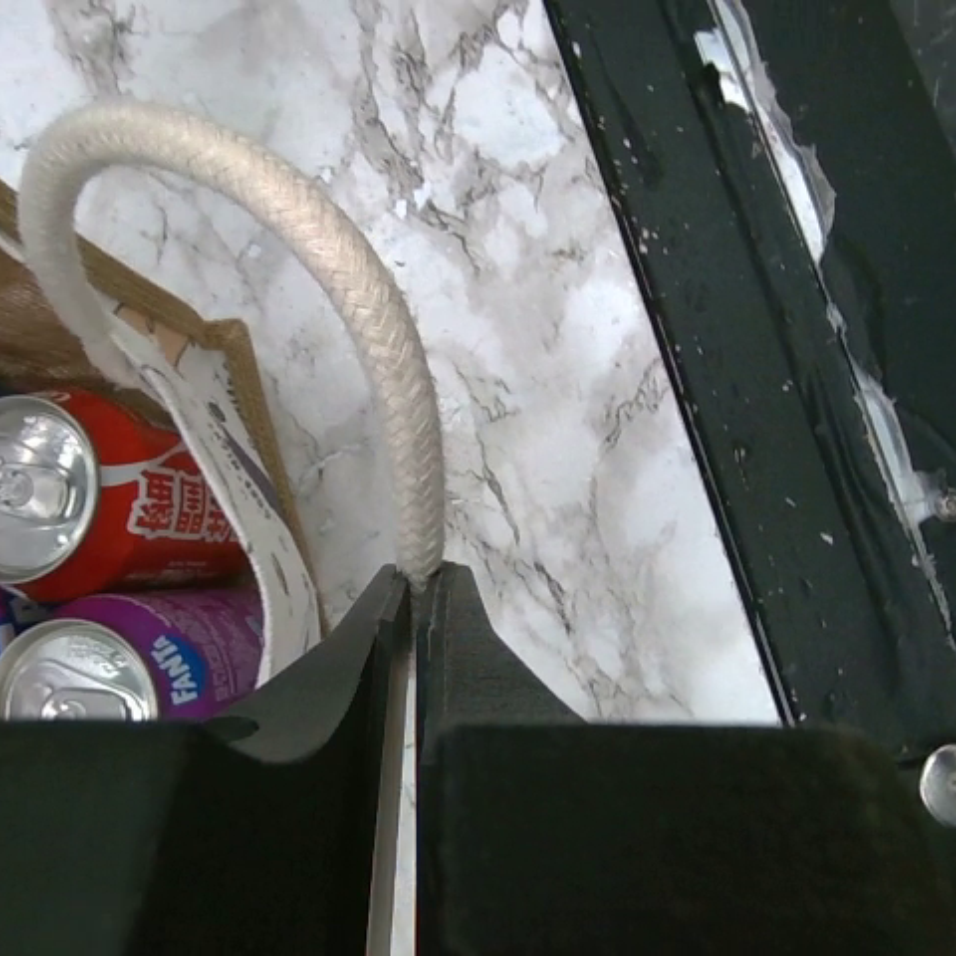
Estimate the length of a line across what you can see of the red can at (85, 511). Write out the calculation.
Real size ≈ 5.9 cm
Opposite edges: (68, 390), (96, 589)
Size in pixels = √((96 - 68)² + (589 - 390)²) = 201 px
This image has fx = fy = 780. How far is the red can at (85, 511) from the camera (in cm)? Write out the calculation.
Distance = focal length × real size / size in pixels = 780 × 5.9 / 201 = 22.9 cm
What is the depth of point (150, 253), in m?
0.350
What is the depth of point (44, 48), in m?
0.369
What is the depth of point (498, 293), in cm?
32.3
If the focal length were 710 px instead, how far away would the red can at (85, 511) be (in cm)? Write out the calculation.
Distance = focal length × real size / size in pixels = 710 × 5.9 / 201 = 20.8 cm
